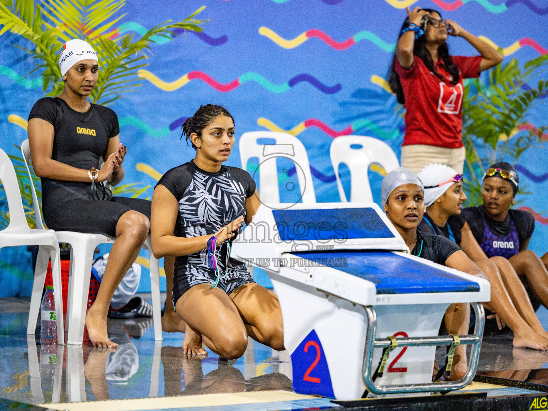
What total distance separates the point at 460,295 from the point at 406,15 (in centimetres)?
951

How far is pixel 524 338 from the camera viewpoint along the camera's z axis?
7.91m

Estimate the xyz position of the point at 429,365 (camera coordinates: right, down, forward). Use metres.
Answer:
(0.54, 0.56, 4.71)

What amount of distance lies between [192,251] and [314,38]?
699cm

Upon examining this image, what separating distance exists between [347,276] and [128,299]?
596 centimetres

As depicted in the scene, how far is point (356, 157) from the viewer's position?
10.3m

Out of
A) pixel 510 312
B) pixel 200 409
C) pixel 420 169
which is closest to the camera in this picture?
pixel 200 409

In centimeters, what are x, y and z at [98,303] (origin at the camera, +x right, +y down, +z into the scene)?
(-96, 53, 734)

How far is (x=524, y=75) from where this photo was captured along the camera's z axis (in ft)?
46.6

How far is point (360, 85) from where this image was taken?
13454mm

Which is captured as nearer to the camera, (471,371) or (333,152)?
(471,371)

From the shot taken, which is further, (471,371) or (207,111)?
(207,111)

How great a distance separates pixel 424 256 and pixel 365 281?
2.03 m

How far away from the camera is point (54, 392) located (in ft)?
16.3

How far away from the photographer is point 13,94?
35.4 ft

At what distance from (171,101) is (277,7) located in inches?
61.3

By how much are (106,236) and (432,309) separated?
3.42 m

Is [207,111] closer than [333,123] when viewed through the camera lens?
Yes

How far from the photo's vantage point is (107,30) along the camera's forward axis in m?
11.3

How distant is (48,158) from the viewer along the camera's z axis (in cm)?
775

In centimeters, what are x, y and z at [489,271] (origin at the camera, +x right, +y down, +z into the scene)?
(128, 39, 797)

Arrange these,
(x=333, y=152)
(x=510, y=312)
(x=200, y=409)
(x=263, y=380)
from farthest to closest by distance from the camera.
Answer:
(x=333, y=152) > (x=510, y=312) > (x=263, y=380) > (x=200, y=409)

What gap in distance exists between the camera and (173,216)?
6583 millimetres
